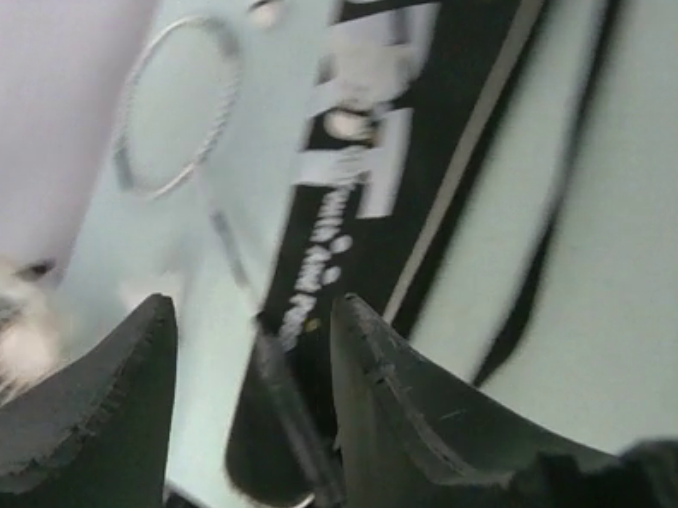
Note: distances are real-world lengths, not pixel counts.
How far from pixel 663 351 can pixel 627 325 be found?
2.2 cm

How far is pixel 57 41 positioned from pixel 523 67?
597 mm

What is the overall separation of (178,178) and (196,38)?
0.17 metres

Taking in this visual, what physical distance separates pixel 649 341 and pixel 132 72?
2.218 feet

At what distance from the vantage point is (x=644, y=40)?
17.67 inches

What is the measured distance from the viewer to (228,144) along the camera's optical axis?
2.266 ft

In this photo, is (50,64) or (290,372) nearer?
(290,372)

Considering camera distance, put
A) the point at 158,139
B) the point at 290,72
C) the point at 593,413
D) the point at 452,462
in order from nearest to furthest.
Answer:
1. the point at 452,462
2. the point at 593,413
3. the point at 290,72
4. the point at 158,139

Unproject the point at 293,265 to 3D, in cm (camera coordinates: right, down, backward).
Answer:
(-3.7, 0.9, -57.3)

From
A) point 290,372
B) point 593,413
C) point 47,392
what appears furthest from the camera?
point 290,372

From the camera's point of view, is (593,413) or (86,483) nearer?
(86,483)

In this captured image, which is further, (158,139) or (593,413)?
(158,139)

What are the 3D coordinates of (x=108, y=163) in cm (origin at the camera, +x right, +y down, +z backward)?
(-27.3, -10.7, -84.5)

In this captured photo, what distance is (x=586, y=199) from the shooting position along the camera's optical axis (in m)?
0.44

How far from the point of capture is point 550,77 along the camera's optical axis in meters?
0.48

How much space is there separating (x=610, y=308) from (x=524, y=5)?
8.31 inches

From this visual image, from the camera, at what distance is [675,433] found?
381 mm

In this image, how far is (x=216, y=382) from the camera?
1.986 feet

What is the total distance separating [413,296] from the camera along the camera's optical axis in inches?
19.42

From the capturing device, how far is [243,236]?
63.7 cm

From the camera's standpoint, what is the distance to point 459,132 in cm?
50.4

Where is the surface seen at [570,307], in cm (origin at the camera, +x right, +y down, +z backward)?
(12.8, 2.9, -43.2)

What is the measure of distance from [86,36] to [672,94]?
0.69m
